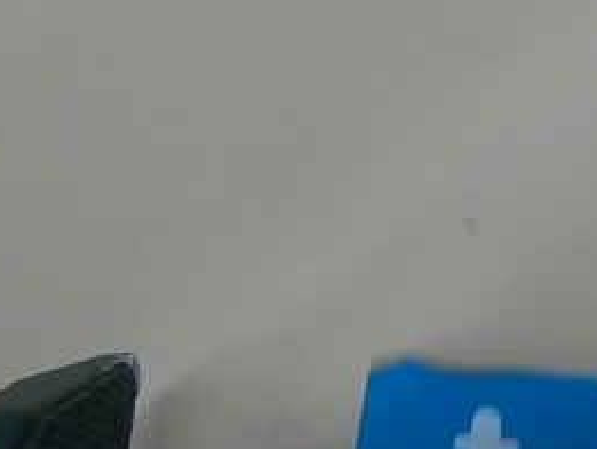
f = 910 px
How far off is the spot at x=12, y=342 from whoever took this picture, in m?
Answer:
0.123 metres, roughly.
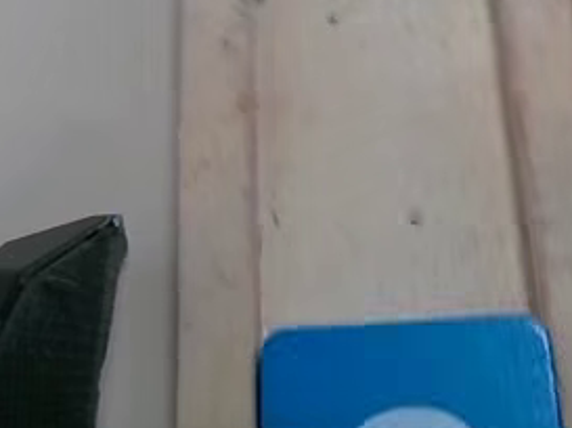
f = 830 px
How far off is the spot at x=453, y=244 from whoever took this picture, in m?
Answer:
0.101 metres, roughly.
